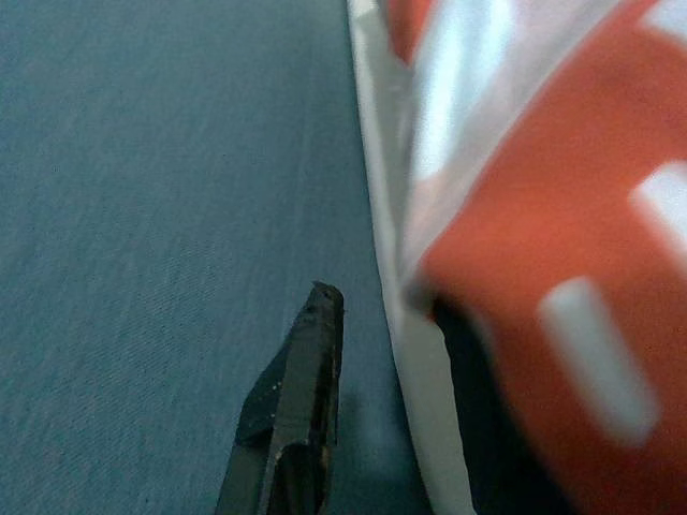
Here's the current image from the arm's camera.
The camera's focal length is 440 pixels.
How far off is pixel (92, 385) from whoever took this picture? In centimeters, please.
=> 12.5 cm or so.
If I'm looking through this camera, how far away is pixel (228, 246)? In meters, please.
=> Estimated at 0.188 m.
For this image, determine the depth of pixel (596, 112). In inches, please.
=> It's 2.9 in away.
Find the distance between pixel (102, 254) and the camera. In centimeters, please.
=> Its depth is about 14.3 cm.
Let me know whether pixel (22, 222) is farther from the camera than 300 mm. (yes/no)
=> no
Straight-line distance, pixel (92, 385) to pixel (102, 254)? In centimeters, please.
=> 4.3 cm
